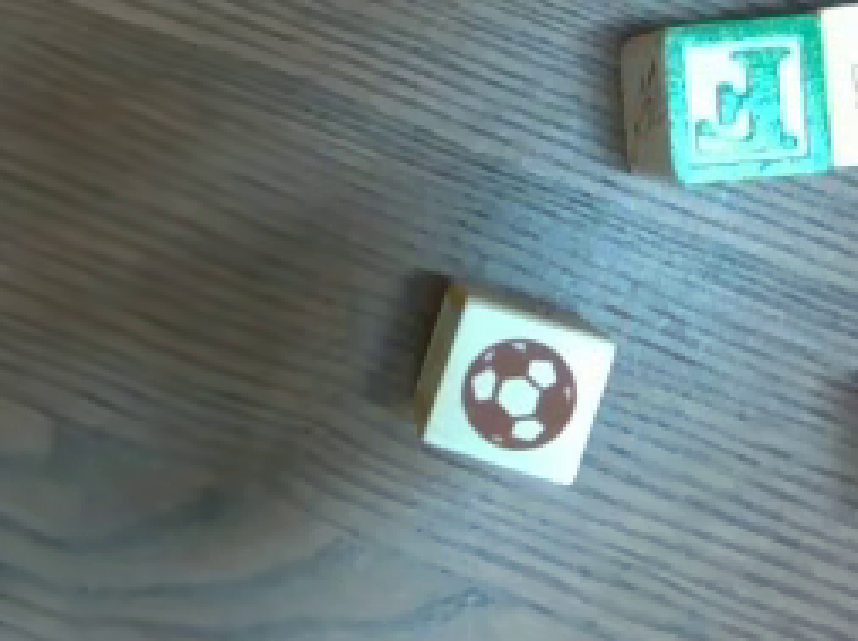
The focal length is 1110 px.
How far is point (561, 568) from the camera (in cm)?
24.2
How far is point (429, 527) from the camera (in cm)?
24.2
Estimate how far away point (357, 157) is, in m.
0.24
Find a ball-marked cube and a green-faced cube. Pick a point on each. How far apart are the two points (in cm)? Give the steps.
Ball-marked cube: pixel (513, 381), depth: about 21.1 cm
Green-faced cube: pixel (724, 79), depth: about 20.9 cm
Gap across the image: about 7.0 cm
Depth gap = 21.1 - 20.9 = 0.2 cm
Distance = sqrt(gap across the image^2 + depth gap^2) = sqrt(7.0^2 + 0.2^2) = 7.0 cm
